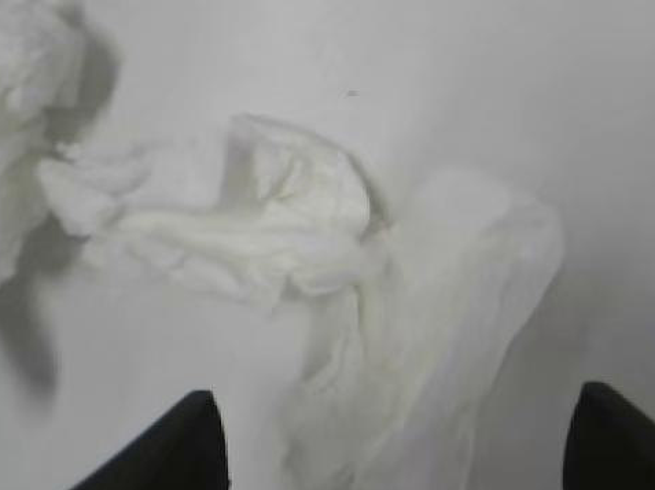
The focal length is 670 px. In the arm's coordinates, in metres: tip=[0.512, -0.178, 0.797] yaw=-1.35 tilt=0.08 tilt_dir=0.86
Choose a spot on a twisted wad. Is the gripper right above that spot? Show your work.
Twisted wad: pixel (390, 357)
Spot straight below the gripper: (402, 396)
Gap right in the picture: about -0.002 m
Gap up in the picture: about 0.008 m
Picture right, in the arm's axes = (cos(yaw), sin(yaw)) = (cos(-1.35), sin(-1.35)) = (0.219, -0.976)
Picture up, in the arm's axes = (-sin(yaw), cos(yaw)) = (0.976, 0.219)
Move = gap right * picture right + gap up * picture up = -0.002 * (0.219, -0.976) + 0.008 * (0.976, 0.219) = (0.007, 0.004) m
Goal = tip + move = (0.512, -0.178) + (0.007, 0.004) = (0.519, -0.174) m
Distance to move = sqrt(0.007^2 + 0.004^2) = 0.008 m
Lined up (within 0.02 m)? 0.008 < 0.02, so yes
